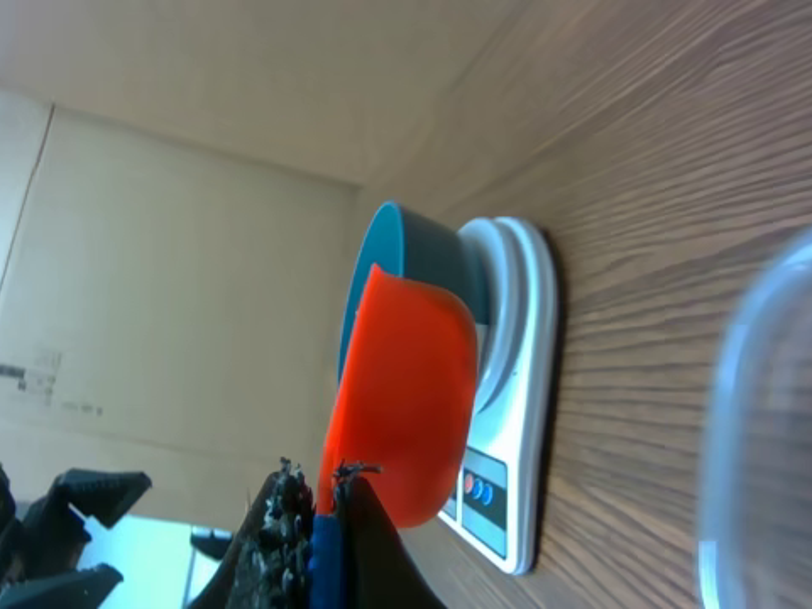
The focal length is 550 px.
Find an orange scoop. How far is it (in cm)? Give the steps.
Pixel: (401, 411)
Opposite edges: (340, 388), (471, 417)
Size in the image = √((471 - 340)² + (417 - 388)²) = 134 px
True size ≈ 3.0 cm
Depth = focal length × true size / size in the image = 550 × 3.0 / 134 = 12.3 cm
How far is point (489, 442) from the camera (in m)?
0.341
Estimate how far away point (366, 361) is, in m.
0.115
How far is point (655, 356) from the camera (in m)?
0.249
